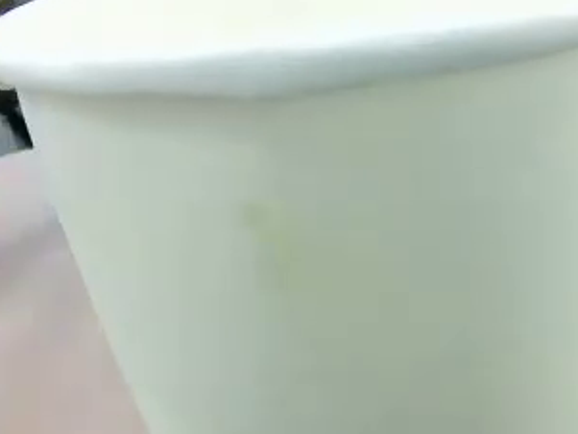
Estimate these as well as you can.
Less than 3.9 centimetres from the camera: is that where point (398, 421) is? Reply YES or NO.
NO

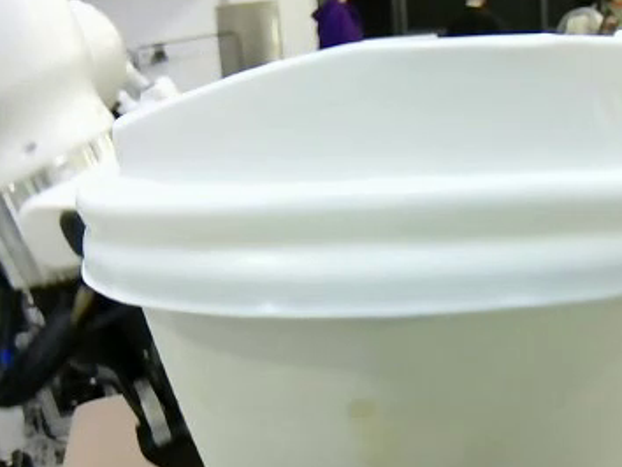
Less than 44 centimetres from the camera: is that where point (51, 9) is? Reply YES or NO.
YES

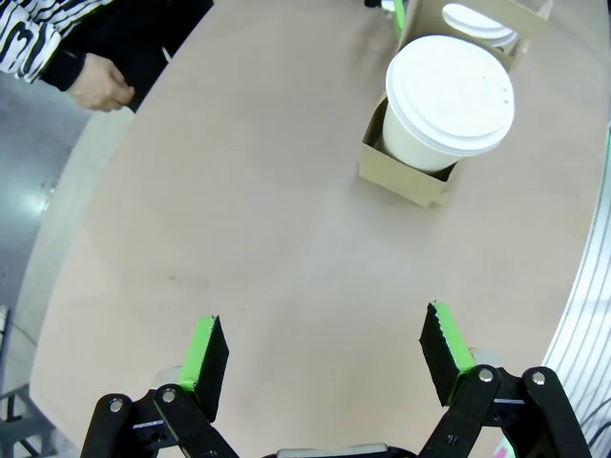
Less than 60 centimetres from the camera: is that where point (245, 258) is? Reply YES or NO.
YES

